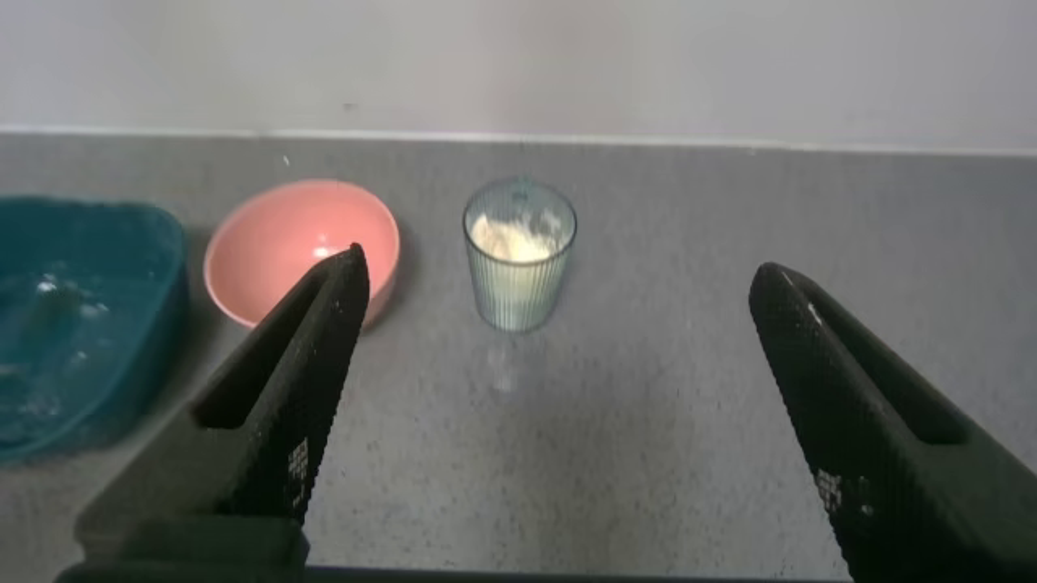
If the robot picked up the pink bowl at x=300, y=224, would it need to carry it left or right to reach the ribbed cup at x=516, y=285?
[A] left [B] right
[B] right
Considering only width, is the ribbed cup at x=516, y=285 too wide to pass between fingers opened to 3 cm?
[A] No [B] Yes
[B] Yes
